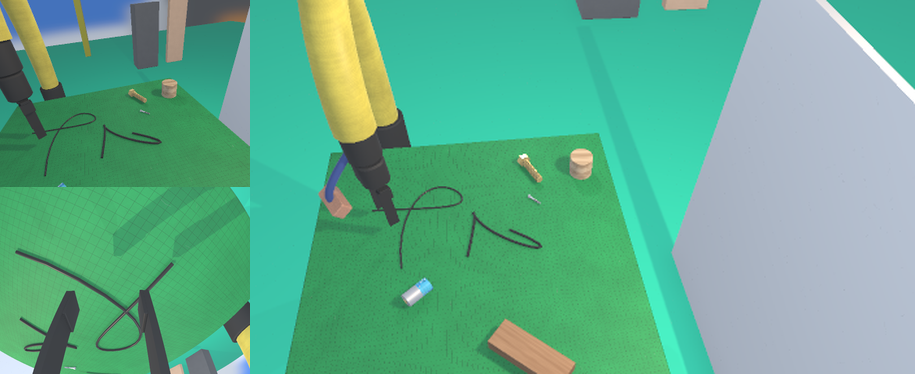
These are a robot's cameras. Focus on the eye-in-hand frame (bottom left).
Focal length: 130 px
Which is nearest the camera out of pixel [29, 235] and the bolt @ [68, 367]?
pixel [29, 235]

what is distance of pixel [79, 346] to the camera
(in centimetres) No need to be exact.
21

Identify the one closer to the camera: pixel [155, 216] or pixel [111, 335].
pixel [155, 216]

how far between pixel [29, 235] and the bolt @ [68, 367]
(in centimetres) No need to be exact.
32

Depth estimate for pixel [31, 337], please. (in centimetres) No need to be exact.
20

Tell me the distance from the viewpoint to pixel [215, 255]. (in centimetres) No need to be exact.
12

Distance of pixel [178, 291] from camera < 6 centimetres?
Nope.

